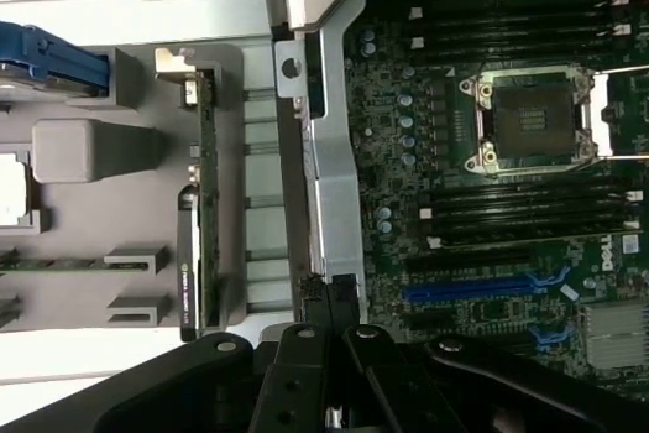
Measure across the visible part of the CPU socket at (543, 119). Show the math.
Real size ≈ 7.7 cm
Endpoints: (476, 124), (581, 117)
Size in the image = √((581 − 476)² + (124 − 117)²) = 105 px
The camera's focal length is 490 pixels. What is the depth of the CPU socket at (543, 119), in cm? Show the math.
Depth = focal length × real size ÷ size in the image = 490 × 7.7 ÷ 105 = 35.9 cm
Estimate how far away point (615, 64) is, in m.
0.347
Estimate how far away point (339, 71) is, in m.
0.210
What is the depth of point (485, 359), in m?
0.098
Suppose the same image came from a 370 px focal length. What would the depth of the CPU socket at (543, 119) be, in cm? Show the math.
Depth = focal length × real size ÷ size in the image = 370 × 7.7 ÷ 105 = 27.1 cm
